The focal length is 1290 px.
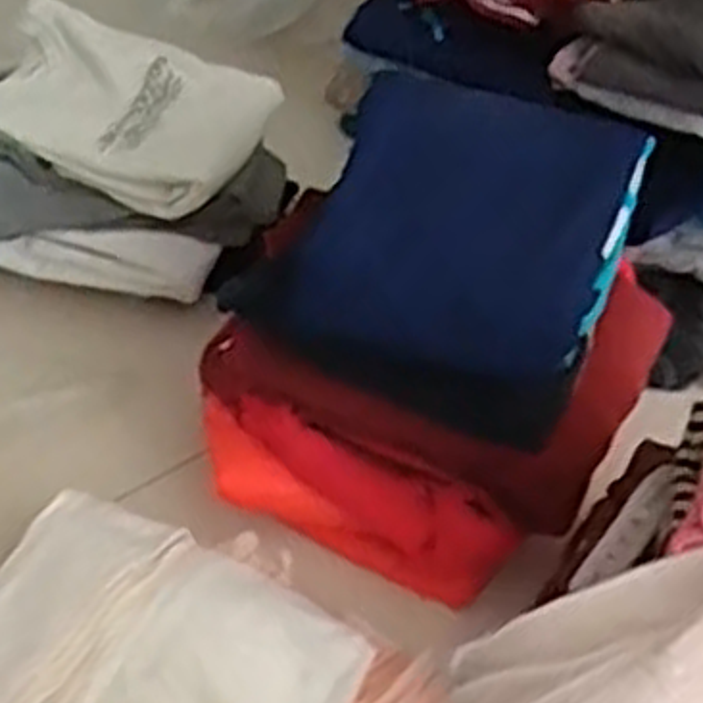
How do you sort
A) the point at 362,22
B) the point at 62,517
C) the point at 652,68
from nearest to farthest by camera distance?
the point at 62,517, the point at 652,68, the point at 362,22

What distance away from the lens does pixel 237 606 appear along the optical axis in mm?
856

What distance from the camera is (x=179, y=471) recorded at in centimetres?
101.2

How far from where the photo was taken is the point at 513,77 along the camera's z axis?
119.4 centimetres

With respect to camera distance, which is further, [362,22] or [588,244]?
[362,22]

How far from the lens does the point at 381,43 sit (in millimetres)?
1204

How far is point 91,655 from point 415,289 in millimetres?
315

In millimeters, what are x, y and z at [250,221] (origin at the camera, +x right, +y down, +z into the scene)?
(-88, -113, 1119)

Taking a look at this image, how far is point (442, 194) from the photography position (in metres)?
0.93

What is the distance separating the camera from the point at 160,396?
1.05m

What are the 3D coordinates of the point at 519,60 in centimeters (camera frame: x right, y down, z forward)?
(15.1, -26.4, 118.5)

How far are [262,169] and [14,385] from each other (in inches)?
11.47

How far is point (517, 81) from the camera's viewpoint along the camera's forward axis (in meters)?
1.19

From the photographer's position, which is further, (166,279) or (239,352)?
(166,279)

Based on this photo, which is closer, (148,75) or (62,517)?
(62,517)

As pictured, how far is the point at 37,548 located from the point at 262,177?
41.2cm

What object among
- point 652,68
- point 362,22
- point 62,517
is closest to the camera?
point 62,517

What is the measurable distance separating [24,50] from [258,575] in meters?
0.56

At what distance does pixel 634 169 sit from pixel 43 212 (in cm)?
47.8

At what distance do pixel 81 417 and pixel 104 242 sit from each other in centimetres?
16.0

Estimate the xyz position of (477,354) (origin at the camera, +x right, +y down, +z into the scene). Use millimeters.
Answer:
(81, 1, 863)

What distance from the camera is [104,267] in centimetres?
109.1

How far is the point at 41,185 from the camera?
107.1 cm
